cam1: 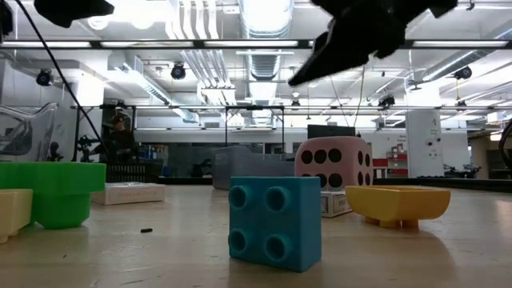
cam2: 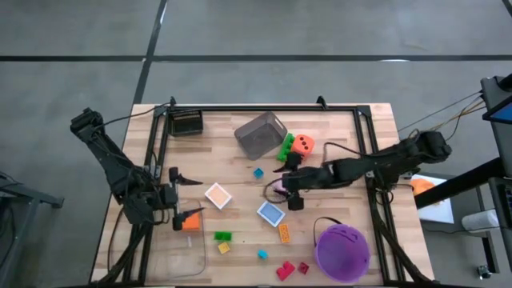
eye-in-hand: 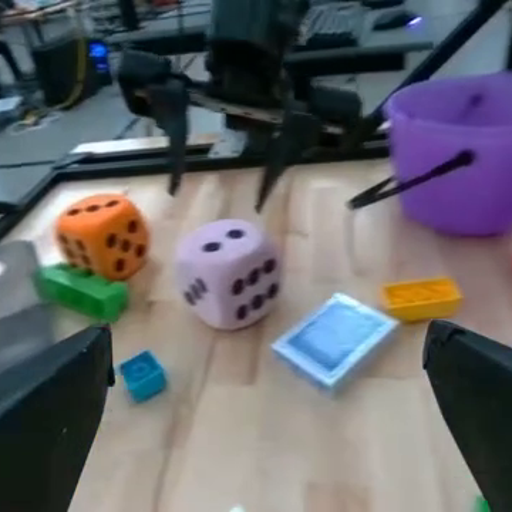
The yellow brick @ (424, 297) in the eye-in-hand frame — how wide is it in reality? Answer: About 3.8 cm.
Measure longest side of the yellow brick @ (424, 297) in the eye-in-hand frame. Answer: About 7.0 cm.
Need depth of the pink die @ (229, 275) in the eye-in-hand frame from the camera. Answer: About 40.4 cm.
